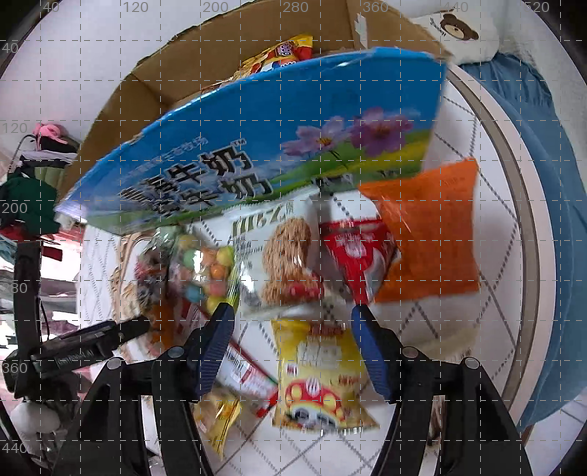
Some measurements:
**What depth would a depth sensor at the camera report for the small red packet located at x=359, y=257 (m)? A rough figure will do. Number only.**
0.15

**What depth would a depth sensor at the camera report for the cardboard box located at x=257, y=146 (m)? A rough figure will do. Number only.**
0.11

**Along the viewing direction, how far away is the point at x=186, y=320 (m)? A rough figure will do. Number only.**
0.20

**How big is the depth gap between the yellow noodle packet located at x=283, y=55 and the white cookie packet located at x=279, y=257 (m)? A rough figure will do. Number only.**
0.02

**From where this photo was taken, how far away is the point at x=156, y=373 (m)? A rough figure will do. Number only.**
0.07

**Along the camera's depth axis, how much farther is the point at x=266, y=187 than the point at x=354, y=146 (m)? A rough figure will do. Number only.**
0.04

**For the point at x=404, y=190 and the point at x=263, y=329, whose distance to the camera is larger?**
point at x=263, y=329

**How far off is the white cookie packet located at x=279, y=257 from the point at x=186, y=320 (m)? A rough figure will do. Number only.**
0.12

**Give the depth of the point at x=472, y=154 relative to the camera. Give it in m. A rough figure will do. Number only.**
0.13

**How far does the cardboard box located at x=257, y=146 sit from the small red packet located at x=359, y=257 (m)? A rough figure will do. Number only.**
0.09

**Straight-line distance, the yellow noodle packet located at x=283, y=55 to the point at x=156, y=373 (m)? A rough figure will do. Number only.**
0.27

